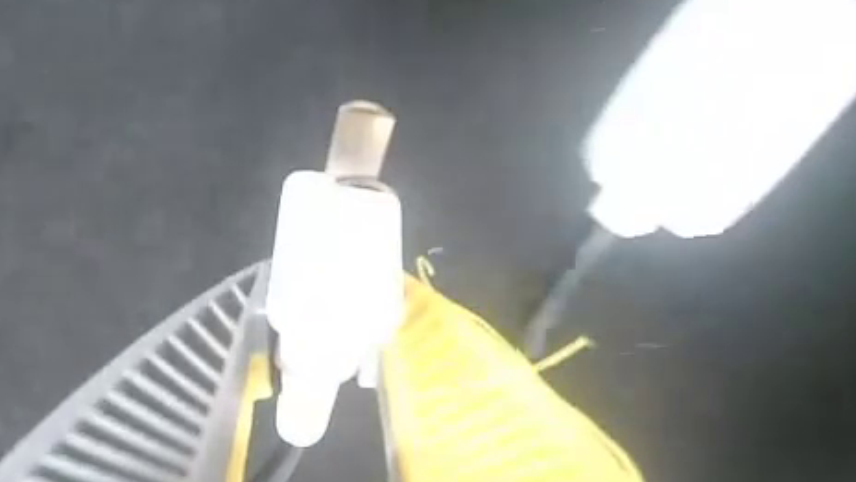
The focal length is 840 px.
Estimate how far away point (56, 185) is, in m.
0.187
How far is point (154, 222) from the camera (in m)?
0.188
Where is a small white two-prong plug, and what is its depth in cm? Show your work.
Location: (336, 248)
Opposite edges: (269, 270), (402, 277)
Apparent span = √((402 − 269)² + (277 − 270)²) = 133 px
Physical span ≈ 1.8 cm
Depth = focal length × physical span / apparent span = 840 × 1.8 / 133 = 11.4 cm
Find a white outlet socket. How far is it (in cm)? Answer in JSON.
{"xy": [740, 89], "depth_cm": 15.1}
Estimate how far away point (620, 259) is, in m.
0.180
